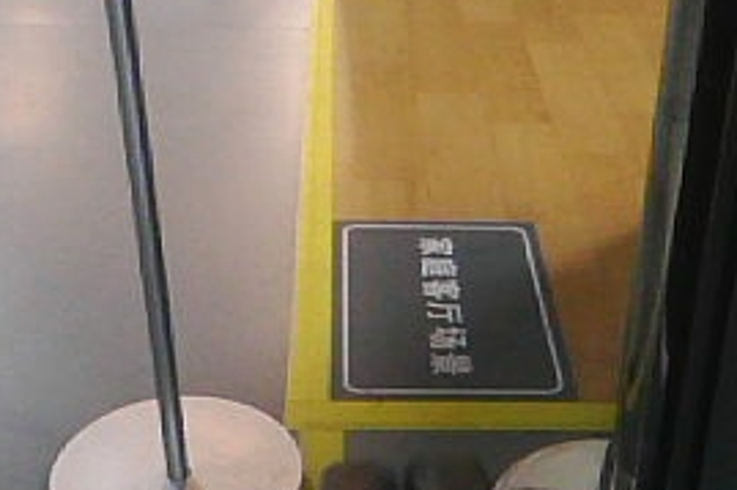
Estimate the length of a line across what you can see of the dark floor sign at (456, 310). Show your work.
True size ≈ 29.0 cm
Edge pixels: (338, 310), (552, 310)
Size in pixels = 552 - 338 = 214 px
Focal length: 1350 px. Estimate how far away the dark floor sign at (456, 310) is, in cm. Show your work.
Distance from the camera = focal length · true size / size in pixels = 1350 · 29.0 / 214 = 182.9 cm
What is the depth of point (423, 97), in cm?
246.3
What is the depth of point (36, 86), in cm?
247.6
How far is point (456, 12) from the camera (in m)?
2.83
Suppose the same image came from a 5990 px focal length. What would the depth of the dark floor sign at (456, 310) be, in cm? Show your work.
Distance from the camera = focal length · true size / size in pixels = 5990 · 29.0 / 214 = 811.7 cm
